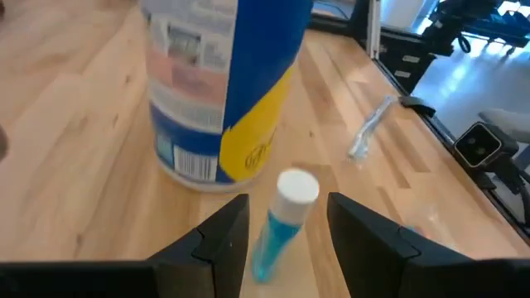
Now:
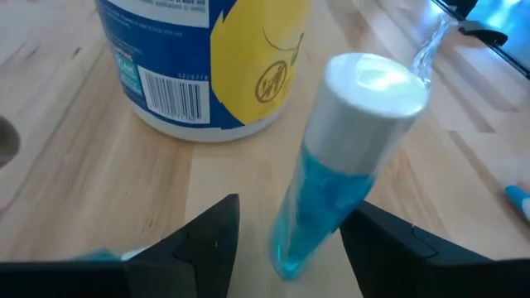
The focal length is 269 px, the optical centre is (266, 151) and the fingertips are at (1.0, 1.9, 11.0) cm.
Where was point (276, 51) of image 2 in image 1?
[259, 140]
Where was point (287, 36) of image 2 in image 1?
[266, 132]
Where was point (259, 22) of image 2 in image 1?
[250, 130]
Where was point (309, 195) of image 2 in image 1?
[271, 234]
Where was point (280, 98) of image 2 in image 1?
[259, 165]
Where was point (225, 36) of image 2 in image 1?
[230, 138]
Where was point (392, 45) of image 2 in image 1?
[347, 115]
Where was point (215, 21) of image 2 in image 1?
[225, 131]
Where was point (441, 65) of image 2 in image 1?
[382, 134]
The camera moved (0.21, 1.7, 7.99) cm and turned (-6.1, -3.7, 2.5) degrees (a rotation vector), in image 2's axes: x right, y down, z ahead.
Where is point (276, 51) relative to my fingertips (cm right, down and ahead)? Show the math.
Same point in image 1: (259, 140)
Lens distortion: small
Without the rotation = (259, 140) rotated by (6.1, 3.7, -2.5) degrees = (275, 111)
Parallax in y = 111 − 51 = 60 px
Pixels from centre = 111 − 151 = -40 px
Depth = (focal length × move down − pixels from centre × move ahead) / parallax = (269 × 1.7 − (-40) × 7.99) / 60 = (457.3 − (-319.6)) / 60 = 776.9 / 60 = 12.9 cm
Right of the camera = (x − centre x) × depth / focal length = (276 − 266) × 12.9 / 269 = 0.5 cm
Down from the camera = (y − centre y) × depth / focal length = (51 − 151) × 12.9 / 269 = -4.8 cm
Offset = (right, down, depth) − fingertips = (0.5, -4.8, 12.9) − (1.0, 1.9, 11.0) = (-0.5, -6.7, 1.9) cm
Between the fingers? no
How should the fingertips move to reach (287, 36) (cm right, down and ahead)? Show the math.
Same point in image 1: (266, 132)
Lens distortion: small
Without the rotation = (266, 132) rotated by (6.1, 3.7, -2.5) degrees = (282, 102)
Parallax in y = 102 − 36 = 66 px
Pixels from centre = 102 − 151 = -49 px
Depth = (focal length × move down − pixels from centre × move ahead) / parallax = (269 × 1.7 − (-49) × 7.99) / 66 = (457.3 − (-391.51)) / 66 = 848.81 / 66 = 12.9 cm
Right of the camera = (x − centre x) × depth / focal length = (287 − 266) × 12.9 / 269 = 1.0 cm
Down from the camera = (y − centre y) × depth / focal length = (36 − 151) × 12.9 / 269 = -5.5 cm
Offset = (right, down, depth) − fingertips = (1.0, -5.5, 12.9) − (1.0, 1.9, 11.0) = (0.0, -7.4, 1.9) cm
Between the fingers? no
